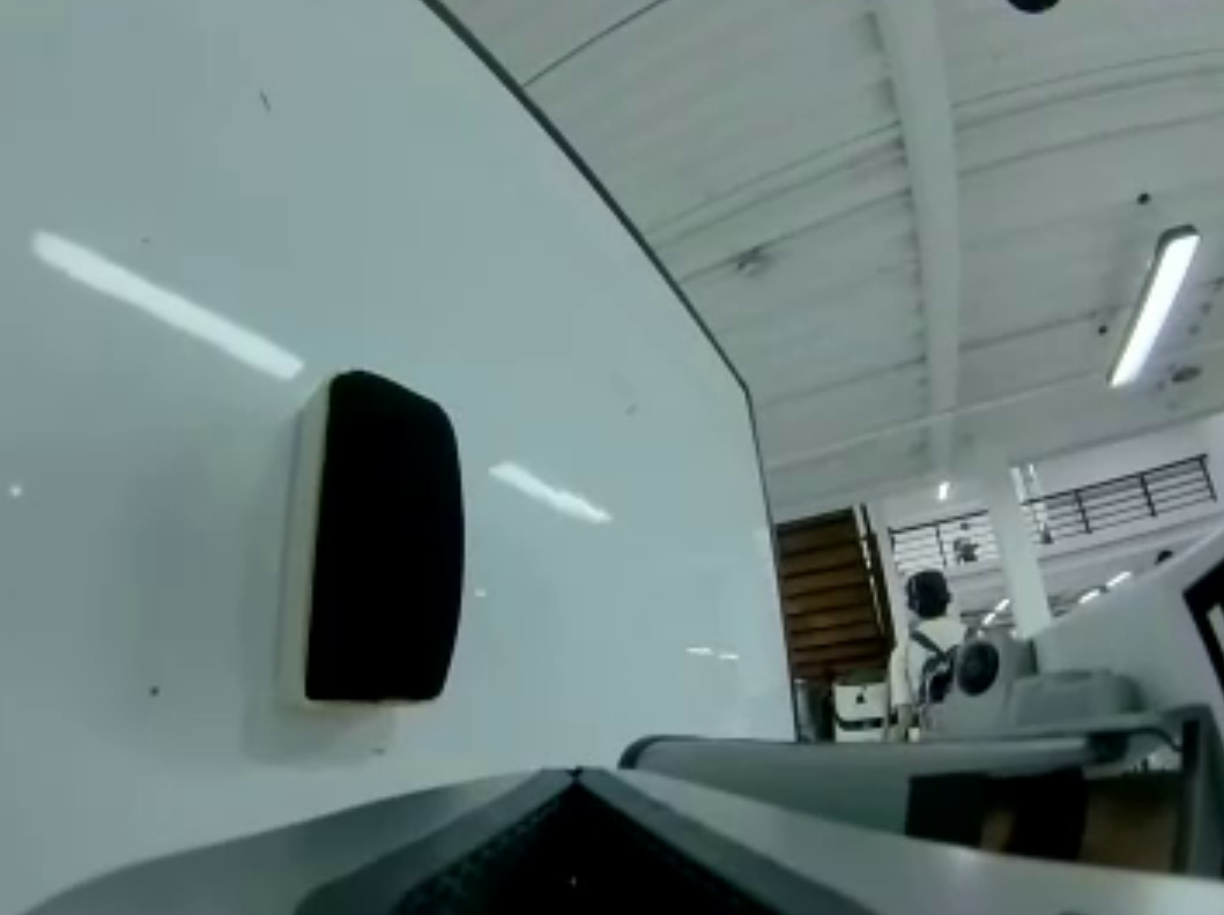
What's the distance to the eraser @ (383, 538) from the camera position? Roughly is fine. Maybe 7 inches.
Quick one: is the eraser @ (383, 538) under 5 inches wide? Yes.
